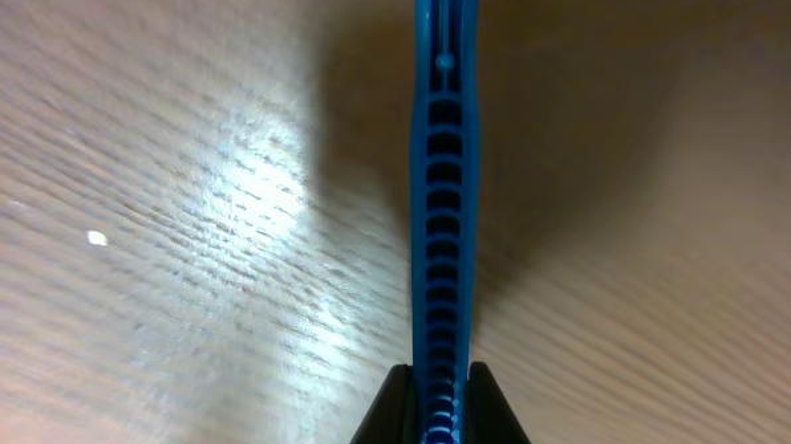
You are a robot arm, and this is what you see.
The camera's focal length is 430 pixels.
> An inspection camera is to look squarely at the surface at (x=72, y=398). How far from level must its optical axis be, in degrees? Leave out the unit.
90
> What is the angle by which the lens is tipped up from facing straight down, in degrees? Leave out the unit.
25
